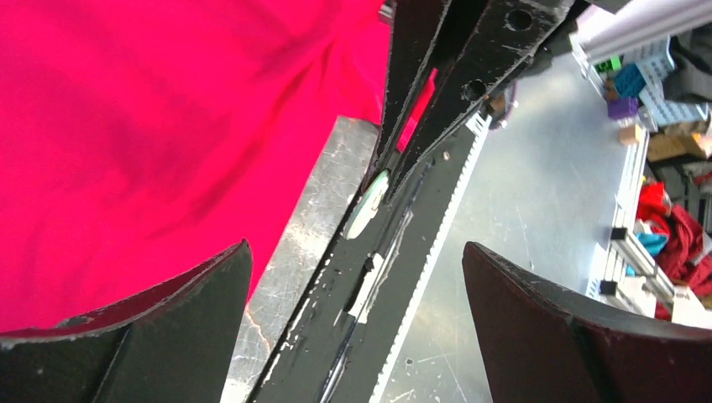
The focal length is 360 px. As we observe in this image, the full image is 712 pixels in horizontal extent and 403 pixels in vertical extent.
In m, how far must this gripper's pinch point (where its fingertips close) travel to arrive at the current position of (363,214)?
0.037

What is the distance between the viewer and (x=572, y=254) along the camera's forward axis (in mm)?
608

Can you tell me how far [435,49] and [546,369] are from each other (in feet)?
0.377

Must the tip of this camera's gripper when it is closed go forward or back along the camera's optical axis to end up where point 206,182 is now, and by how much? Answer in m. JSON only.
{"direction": "forward", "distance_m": 0.151}

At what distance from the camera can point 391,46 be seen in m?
0.143

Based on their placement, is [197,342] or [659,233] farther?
[659,233]

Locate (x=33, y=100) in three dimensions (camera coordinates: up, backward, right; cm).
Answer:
(7.0, -24.4, -22.3)

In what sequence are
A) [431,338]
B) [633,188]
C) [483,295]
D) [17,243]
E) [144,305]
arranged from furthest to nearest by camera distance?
[633,188] → [431,338] → [17,243] → [483,295] → [144,305]

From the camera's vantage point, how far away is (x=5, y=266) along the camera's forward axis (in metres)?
0.229

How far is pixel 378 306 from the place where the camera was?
0.383 meters

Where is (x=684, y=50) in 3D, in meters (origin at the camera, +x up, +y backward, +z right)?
(0.305, -0.722, 0.649)

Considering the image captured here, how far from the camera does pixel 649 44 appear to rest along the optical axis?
27.98 inches

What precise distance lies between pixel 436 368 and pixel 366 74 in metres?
0.341

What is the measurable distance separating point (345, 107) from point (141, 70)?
185mm

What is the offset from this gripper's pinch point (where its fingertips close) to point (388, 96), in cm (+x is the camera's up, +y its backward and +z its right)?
(6.4, -0.7, 1.3)

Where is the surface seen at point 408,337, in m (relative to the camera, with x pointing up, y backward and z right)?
(-0.150, -0.401, 0.052)

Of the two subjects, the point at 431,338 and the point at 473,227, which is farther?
the point at 473,227

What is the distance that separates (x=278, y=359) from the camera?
1.058 ft

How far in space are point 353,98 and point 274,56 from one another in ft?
0.288

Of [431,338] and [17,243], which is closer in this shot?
[17,243]

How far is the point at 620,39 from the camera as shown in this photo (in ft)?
2.170

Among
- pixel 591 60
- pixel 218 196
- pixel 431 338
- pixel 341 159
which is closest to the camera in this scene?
pixel 218 196

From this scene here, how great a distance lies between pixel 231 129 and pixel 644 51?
0.827m

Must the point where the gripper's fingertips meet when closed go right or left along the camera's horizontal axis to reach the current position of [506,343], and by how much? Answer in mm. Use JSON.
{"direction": "right", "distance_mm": 42}

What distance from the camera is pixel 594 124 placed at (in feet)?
2.293

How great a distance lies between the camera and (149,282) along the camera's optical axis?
27.2cm

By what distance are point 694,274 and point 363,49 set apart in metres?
1.199
